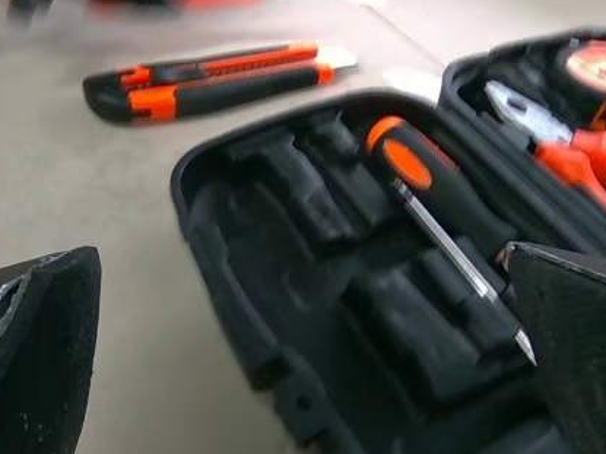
From where the camera stands, is pixel 300,359 or pixel 578,386 closer? Answer in a sentence.
The nearer one is pixel 578,386.
Out of pixel 346,367 and pixel 12,161, which is closer in? Tell me briefly.
Should be pixel 346,367.
How much more remote from the camera is pixel 453,15 than pixel 411,318? Tell me briefly.
Close to 7 inches.
How far off is pixel 12,161 from pixel 300,359? Tell me briefly.
Around 7 inches.
Camera distance of pixel 384,361? Tell me briefly.
Maybe 9 inches.
Straight-line distance, pixel 578,386 to pixel 453,15? Tell me briefly.
Roughly 14 inches in a straight line.
